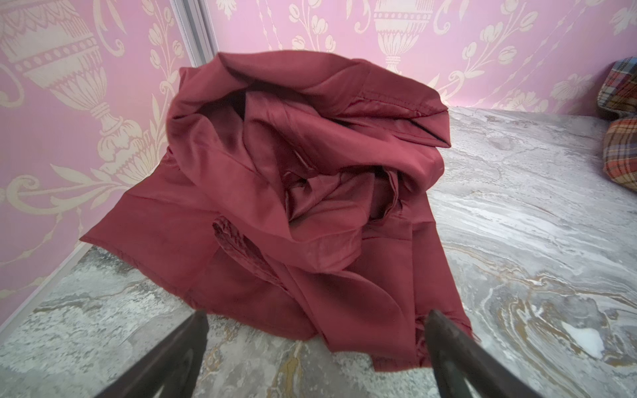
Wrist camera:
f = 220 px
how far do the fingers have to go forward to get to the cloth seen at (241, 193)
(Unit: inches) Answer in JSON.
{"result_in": 1.4}

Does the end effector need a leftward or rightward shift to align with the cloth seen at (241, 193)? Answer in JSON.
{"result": "left"}

